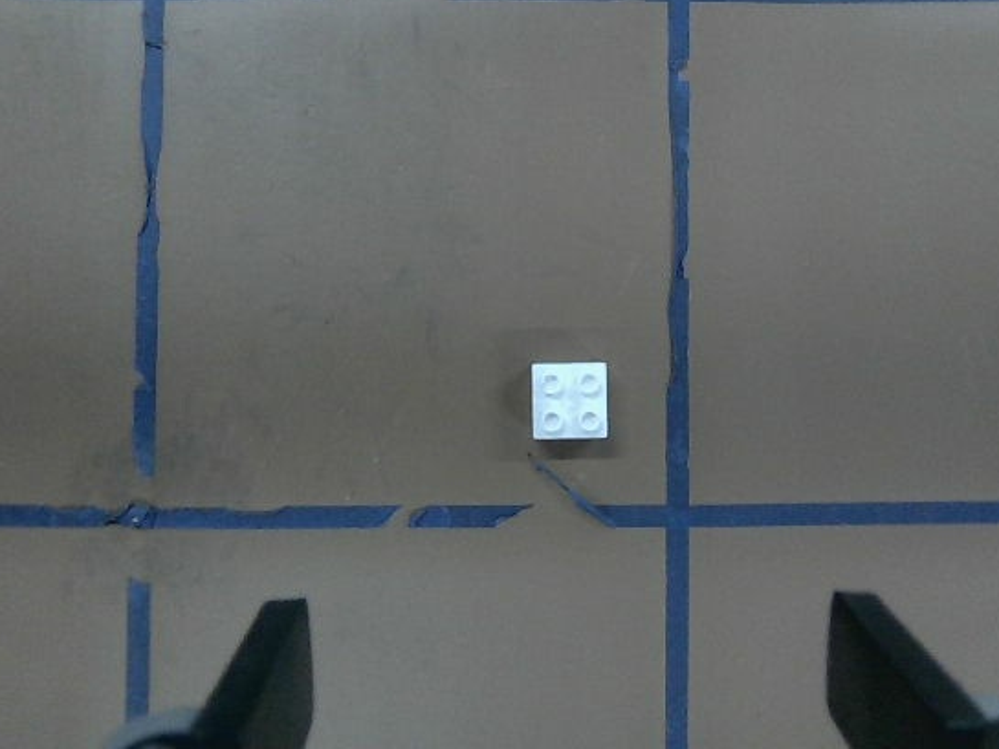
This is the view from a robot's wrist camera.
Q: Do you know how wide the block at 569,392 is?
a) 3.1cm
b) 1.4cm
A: a)
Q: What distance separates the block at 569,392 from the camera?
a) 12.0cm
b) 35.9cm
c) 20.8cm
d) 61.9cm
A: b)
